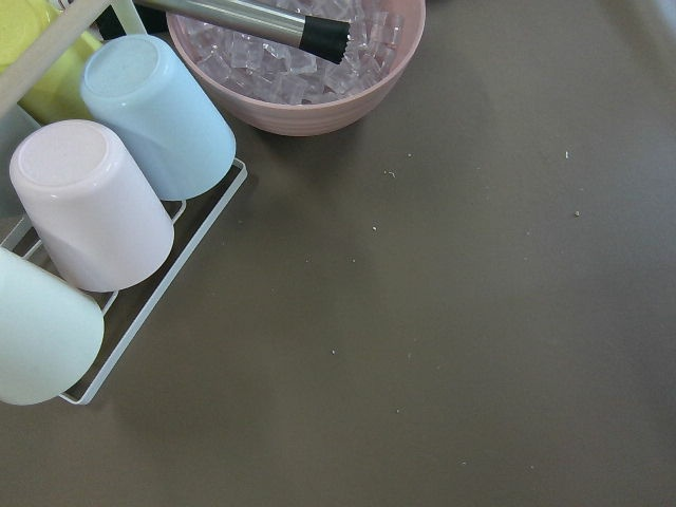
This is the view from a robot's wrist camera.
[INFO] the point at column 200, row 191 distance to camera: 327 mm
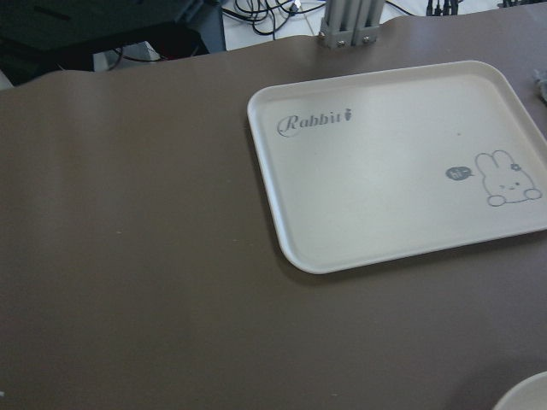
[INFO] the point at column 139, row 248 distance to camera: 366 mm
